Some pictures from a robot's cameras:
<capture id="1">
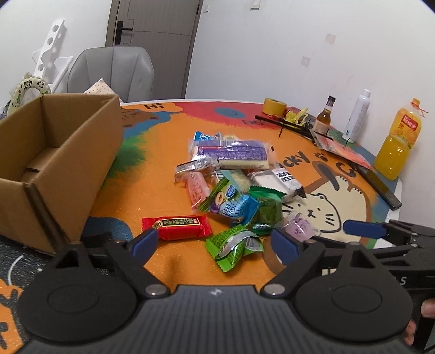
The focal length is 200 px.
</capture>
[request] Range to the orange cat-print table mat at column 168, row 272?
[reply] 174 millimeters.
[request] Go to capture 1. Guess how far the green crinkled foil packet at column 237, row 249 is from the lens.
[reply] 181 millimeters.
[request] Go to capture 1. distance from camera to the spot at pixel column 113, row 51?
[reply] 843 millimeters.
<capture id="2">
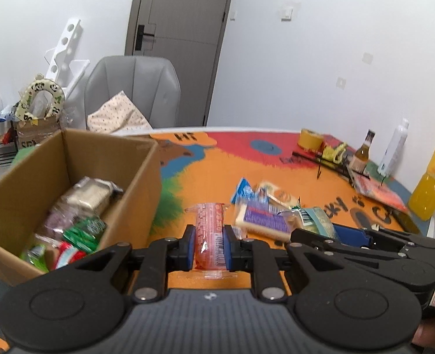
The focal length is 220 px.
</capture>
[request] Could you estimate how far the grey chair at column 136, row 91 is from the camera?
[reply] 985 millimeters.
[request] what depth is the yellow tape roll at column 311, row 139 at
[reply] 640 millimeters.
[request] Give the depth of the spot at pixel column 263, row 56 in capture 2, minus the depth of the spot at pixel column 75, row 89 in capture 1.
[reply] 607 millimeters.
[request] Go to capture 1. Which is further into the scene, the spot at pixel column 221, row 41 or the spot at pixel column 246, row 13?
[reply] The spot at pixel column 221, row 41.
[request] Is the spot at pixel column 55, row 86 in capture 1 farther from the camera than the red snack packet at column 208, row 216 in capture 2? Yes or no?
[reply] Yes.
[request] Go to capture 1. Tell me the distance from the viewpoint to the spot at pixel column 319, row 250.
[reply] 84 millimeters.
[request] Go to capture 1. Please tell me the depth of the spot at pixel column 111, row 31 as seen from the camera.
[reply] 1250 millimeters.
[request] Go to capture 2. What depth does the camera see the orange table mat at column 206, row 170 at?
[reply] 435 millimeters.
